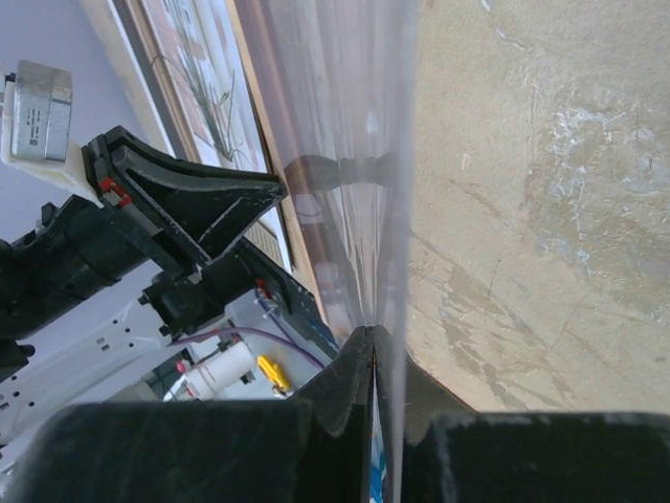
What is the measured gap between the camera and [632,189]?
0.507 ft

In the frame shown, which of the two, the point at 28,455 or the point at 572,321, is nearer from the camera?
the point at 28,455

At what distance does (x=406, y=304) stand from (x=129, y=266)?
7.85 inches

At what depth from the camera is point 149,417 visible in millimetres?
34

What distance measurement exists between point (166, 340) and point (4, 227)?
360 mm

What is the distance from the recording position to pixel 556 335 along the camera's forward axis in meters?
0.23

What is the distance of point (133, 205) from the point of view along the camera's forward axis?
0.30 metres

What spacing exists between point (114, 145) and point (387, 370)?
26.6cm

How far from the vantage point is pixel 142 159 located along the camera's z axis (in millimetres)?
303

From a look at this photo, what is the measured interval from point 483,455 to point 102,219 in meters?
0.32

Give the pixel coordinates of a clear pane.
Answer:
[354, 157]

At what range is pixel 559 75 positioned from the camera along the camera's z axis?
0.16 m

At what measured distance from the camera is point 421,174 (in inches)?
9.87

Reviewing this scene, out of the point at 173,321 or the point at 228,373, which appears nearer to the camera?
the point at 173,321

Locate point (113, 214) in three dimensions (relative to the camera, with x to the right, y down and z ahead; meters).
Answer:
(-0.135, -0.023, 0.294)

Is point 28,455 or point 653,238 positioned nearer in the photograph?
point 28,455

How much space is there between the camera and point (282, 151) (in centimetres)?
37.9

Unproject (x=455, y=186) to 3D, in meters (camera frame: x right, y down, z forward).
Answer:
(0.063, -0.034, 0.232)
